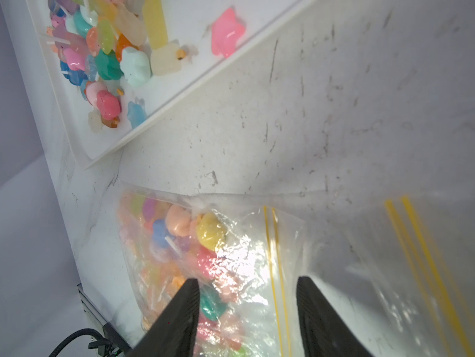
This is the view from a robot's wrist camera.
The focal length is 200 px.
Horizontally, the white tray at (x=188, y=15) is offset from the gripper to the left.
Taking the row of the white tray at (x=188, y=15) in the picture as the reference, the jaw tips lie below it.
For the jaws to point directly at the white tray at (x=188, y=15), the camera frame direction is up.
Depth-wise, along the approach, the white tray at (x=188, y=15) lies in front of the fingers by 8 centimetres.
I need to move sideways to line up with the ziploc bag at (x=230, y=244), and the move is 1 centimetre left.
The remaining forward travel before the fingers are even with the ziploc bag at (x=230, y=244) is 4 centimetres.
